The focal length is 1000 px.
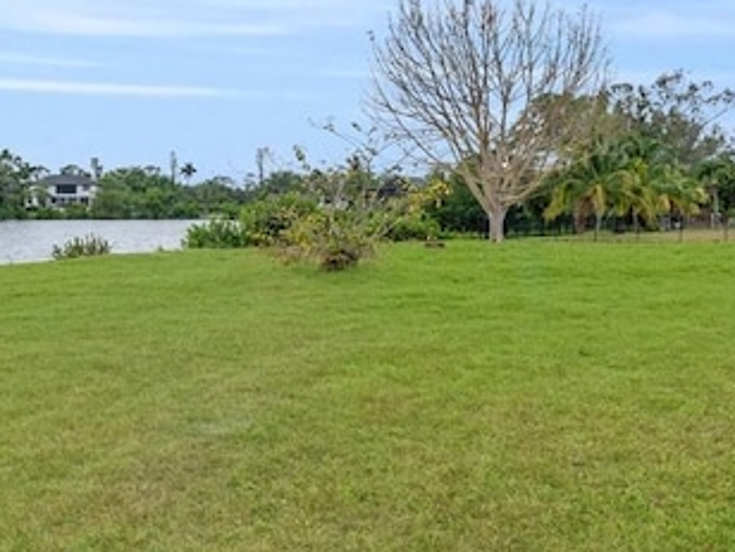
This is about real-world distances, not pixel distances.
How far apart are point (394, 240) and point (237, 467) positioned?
1180 centimetres

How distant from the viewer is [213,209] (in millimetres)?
21075

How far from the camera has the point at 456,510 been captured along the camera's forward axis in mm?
3769

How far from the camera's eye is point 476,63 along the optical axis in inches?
987

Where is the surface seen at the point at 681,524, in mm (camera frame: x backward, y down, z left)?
(-3744, 854, -1069)

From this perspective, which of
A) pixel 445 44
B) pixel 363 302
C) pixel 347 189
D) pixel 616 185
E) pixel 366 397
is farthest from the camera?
pixel 616 185

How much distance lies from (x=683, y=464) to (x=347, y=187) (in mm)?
7540

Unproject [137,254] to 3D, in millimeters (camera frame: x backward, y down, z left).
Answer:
(-12660, -270, 2966)

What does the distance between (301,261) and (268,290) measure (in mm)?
1599

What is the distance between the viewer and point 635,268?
409 inches

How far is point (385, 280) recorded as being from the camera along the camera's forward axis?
9336mm

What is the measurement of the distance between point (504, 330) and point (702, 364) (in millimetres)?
1351

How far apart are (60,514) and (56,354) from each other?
2710mm

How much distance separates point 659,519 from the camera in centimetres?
377

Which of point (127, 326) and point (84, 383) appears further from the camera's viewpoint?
point (127, 326)

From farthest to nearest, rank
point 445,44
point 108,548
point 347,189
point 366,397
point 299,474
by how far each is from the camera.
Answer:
point 445,44 > point 347,189 > point 366,397 > point 299,474 > point 108,548

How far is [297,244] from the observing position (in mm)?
10586

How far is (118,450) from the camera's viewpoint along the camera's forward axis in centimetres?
424

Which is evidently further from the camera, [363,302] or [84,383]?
[363,302]

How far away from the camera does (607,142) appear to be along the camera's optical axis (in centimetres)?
3119

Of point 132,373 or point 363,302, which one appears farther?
point 363,302

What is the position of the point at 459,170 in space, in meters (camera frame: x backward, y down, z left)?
(-26.21, -2.71, -2.30)

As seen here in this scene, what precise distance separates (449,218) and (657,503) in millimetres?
27384
